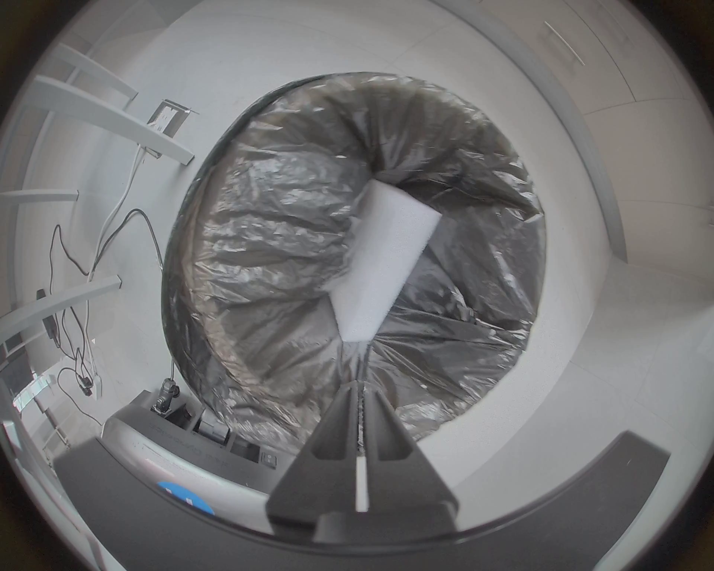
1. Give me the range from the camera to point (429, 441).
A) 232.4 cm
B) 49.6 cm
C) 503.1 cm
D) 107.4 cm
B
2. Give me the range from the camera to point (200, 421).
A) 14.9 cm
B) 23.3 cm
B
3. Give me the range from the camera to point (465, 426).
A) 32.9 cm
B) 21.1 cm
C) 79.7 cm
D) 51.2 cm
D
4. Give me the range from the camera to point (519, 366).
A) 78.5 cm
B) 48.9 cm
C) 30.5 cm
B
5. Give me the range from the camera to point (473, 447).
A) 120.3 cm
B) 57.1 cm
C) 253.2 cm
B
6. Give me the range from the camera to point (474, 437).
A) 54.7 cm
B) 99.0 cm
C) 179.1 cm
A
